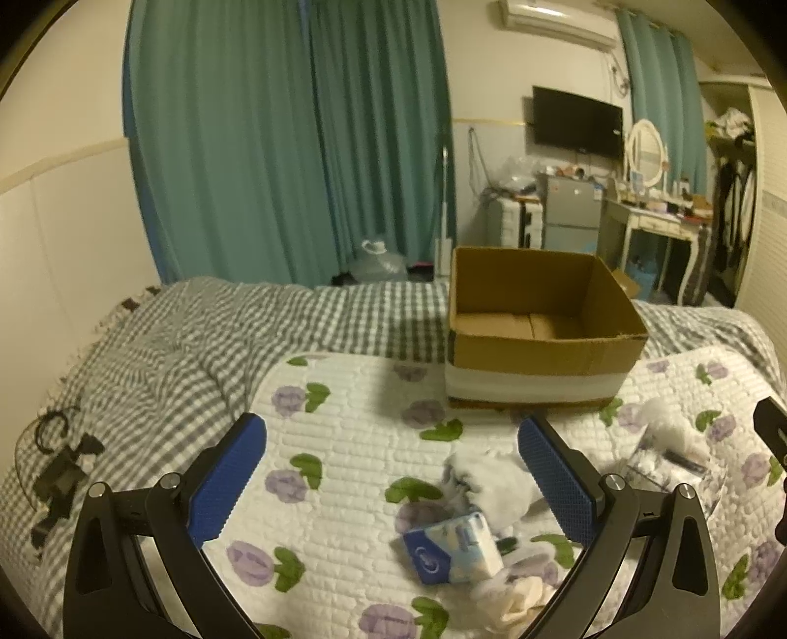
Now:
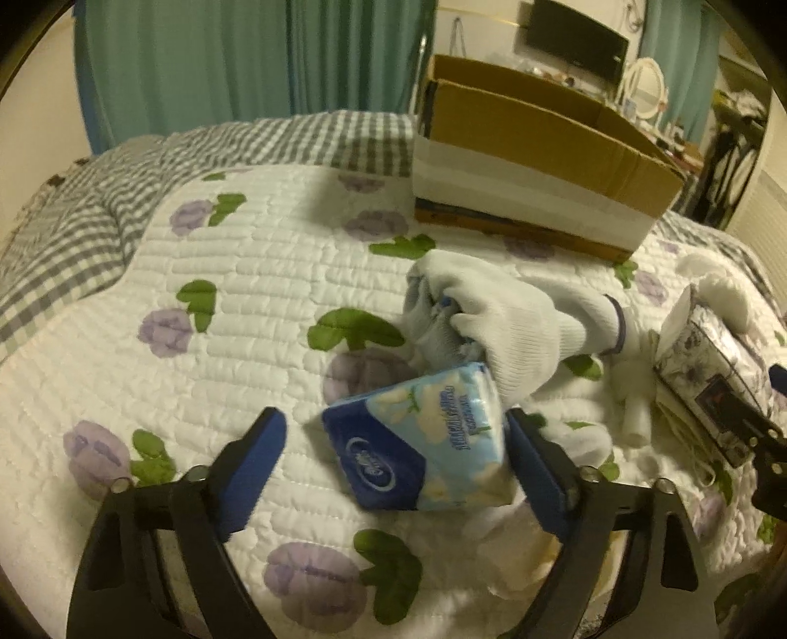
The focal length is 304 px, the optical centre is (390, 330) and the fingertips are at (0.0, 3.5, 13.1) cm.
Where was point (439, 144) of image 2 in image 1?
[459, 369]
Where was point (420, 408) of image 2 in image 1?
[447, 534]
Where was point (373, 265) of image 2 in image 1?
[422, 448]
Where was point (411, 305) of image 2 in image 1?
[446, 481]
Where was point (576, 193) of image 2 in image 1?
[556, 380]
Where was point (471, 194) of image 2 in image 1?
[483, 394]
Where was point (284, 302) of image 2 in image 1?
[368, 474]
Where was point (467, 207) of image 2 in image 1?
[482, 400]
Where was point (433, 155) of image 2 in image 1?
[456, 374]
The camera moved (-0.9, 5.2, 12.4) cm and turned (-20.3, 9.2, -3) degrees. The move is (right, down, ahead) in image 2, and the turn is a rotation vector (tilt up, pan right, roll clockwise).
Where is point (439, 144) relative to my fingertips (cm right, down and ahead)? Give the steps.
In image 1: (459, 369)
Lens distortion: too large to triangulate
Estimated depth ~ 16.0 cm
Right of the camera ~ 3.0 cm
Down from the camera ~ -11.4 cm
Offset = (right, down, depth) - fingertips = (3.0, -11.4, 16.0) - (0.0, 3.5, 13.1) = (3.0, -14.9, 2.9) cm
Would closing now pinch that exact spot? no
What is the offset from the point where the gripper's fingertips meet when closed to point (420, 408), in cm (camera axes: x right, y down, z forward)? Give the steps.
In image 1: (447, 534)
Lens distortion: too large to triangulate
Estimated depth ~ 9.7 cm
Right of the camera = (x - centre x) * depth / focal length = (420 - 390) * 9.7 / 304 = 1.0 cm
Down from the camera = (y - centre y) * depth / focal length = (408 - 330) * 9.7 / 304 = 2.5 cm
Offset = (right, down, depth) - fingertips = (1.0, 2.5, 9.7) - (0.0, 3.5, 13.1) = (1.0, -1.0, -3.4) cm
Would closing now pinch that exact spot? maybe
